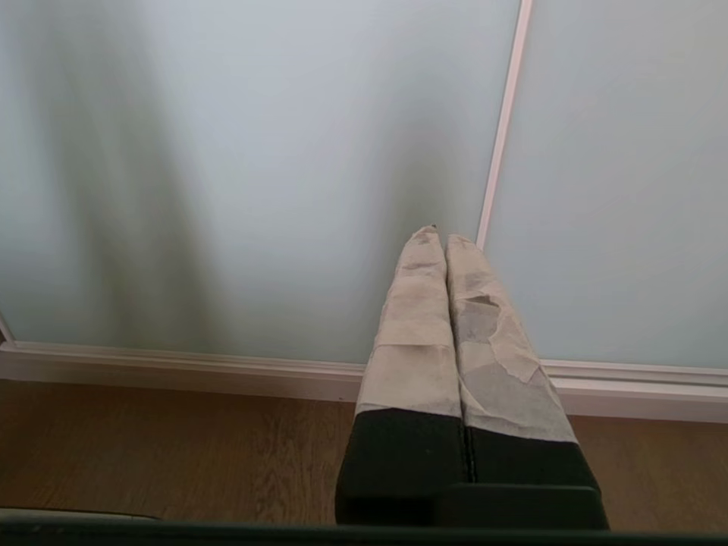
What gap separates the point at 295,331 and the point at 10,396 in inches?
20.90

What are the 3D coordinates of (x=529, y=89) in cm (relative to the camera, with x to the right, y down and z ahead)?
(19.8, -21.9, 57.1)

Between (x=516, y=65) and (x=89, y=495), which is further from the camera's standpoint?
(x=89, y=495)

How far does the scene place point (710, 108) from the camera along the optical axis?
56.0 centimetres

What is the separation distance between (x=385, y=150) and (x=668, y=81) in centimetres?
34.5

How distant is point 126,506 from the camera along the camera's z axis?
74.6 cm

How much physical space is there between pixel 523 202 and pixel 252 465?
59.8 centimetres

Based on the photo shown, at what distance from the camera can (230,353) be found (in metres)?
0.892

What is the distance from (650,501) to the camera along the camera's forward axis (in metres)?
0.771

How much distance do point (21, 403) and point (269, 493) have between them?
0.484 m

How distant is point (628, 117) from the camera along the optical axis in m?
0.577

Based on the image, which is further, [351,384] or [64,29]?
[351,384]

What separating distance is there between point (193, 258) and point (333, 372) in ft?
1.014

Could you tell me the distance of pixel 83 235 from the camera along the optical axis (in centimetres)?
76.4

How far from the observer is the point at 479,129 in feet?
1.989

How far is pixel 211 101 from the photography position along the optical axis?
0.622 m

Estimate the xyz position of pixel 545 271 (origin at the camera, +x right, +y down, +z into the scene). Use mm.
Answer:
(275, -2, 723)

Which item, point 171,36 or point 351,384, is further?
point 351,384

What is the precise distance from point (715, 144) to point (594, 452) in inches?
21.11

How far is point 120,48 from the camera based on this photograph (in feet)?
1.953

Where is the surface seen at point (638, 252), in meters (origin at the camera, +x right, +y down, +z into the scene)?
(0.401, -0.031, 0.689)
